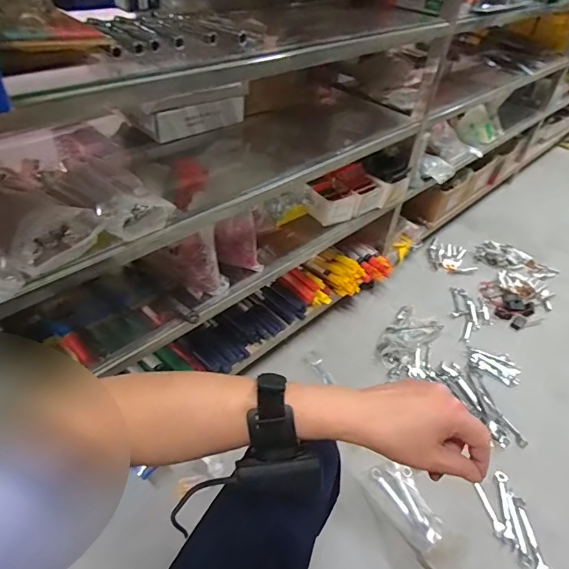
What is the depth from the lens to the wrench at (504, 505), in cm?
90.0
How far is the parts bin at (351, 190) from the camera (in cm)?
105.5
